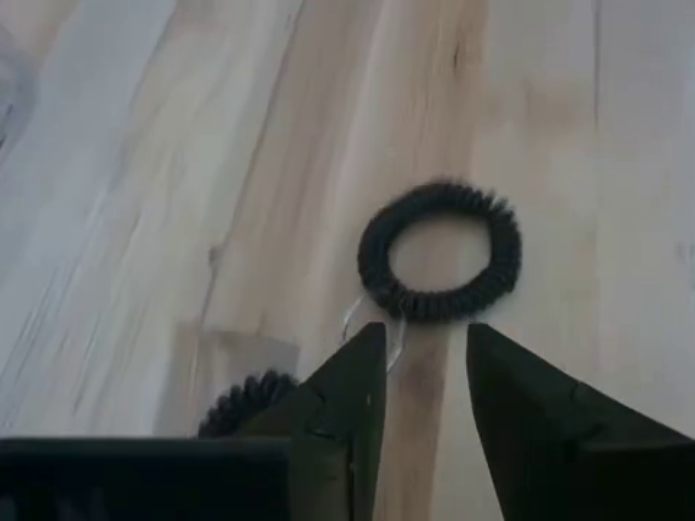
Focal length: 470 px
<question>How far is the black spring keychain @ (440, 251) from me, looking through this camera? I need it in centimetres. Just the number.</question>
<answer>15.0</answer>
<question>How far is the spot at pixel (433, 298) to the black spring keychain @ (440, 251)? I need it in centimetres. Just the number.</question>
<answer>1.9</answer>
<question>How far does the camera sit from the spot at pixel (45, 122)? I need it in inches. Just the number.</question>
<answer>7.3</answer>
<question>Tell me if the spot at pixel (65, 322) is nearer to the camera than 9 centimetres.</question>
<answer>No</answer>
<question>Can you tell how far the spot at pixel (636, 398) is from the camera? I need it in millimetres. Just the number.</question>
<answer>127</answer>
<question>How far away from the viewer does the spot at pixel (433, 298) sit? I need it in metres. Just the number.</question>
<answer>0.138</answer>
